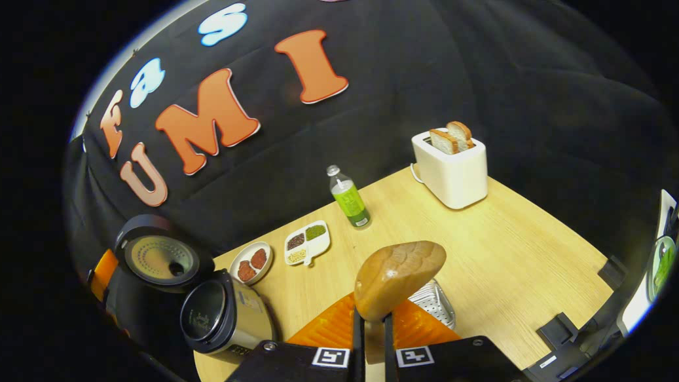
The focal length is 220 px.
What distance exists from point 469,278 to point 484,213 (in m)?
0.194

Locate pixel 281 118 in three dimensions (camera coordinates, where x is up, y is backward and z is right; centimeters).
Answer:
(26.7, -63.8, -19.8)

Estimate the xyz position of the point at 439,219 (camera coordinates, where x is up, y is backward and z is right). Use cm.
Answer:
(-8.0, -46.5, 24.2)

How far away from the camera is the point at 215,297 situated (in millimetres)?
331

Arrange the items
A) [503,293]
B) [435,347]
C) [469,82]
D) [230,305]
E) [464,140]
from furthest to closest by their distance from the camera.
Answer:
[469,82], [464,140], [230,305], [503,293], [435,347]

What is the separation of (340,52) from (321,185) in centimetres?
55.0

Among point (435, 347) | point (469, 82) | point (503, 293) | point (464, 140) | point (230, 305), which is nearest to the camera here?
point (435, 347)

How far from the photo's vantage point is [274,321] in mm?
405

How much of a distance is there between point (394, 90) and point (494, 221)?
0.576m

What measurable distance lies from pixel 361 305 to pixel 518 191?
95.7cm

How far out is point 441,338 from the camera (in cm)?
6.6

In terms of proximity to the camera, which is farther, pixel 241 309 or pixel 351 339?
pixel 241 309

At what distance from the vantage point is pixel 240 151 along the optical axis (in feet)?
2.176

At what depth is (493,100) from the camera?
0.579 meters

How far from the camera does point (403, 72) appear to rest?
60.7cm

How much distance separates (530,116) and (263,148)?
3.130ft

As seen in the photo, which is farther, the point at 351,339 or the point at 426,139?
the point at 426,139

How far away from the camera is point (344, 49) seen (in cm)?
54.7

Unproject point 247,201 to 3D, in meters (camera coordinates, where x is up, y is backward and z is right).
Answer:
(-0.042, -0.758, -0.361)

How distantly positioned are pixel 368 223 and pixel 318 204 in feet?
0.999

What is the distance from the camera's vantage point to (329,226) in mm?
653

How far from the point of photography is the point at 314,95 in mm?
618

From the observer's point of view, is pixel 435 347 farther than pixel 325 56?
No
